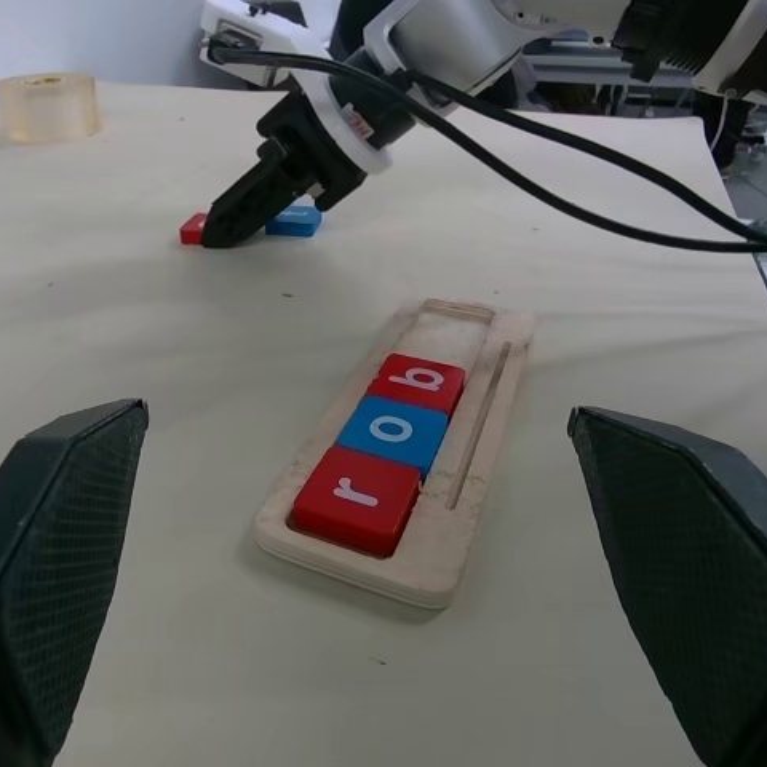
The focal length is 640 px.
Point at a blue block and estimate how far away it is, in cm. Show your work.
Pixel: (400, 432)
Endpoints: (353, 414), (438, 447)
Apparent size = √((438 − 353)² + (447 − 414)²) = 91 px
True size ≈ 3.0 cm
Depth = focal length × true size ÷ apparent size = 640 × 3.0 ÷ 91 = 21.1 cm
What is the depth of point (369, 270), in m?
0.325
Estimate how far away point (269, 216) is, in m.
0.350
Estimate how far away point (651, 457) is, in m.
0.080
